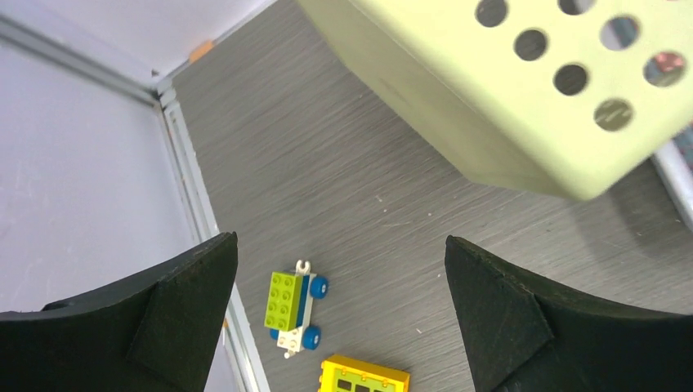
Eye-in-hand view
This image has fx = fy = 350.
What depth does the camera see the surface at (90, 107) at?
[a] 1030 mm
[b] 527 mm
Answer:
[b] 527 mm
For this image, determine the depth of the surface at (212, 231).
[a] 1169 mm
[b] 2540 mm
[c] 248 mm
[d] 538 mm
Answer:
[d] 538 mm
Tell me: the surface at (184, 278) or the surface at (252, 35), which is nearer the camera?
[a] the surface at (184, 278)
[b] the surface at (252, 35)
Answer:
[a] the surface at (184, 278)
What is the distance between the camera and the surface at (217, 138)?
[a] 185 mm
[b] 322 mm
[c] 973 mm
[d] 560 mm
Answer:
[d] 560 mm
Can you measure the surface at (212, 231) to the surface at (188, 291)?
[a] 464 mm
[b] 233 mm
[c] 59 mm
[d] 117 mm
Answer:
[a] 464 mm
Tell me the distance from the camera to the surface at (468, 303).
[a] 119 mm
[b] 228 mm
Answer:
[a] 119 mm
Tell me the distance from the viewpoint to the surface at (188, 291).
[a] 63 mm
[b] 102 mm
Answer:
[b] 102 mm
